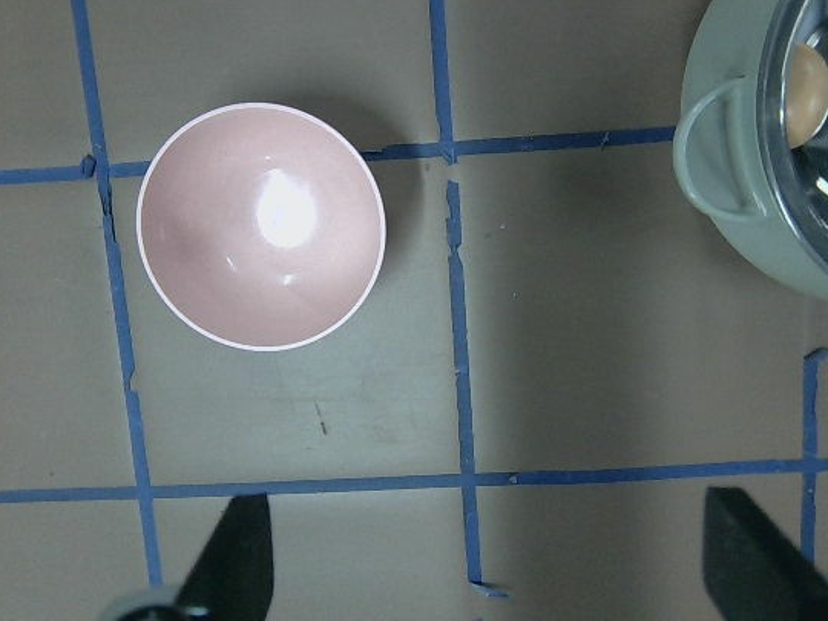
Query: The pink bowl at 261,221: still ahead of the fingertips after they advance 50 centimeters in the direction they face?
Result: no
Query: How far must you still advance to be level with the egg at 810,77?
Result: 9.5 inches or so.
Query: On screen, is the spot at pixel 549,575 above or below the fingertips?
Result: The spot at pixel 549,575 appears below the fingertips in the picture.
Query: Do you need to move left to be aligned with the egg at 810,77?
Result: no
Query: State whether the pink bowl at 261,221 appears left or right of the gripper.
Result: Left.
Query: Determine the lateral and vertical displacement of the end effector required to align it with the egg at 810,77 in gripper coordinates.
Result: It's 7.8 inches to the right and 5.1 inches up.
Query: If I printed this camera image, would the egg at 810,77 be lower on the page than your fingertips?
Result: No.
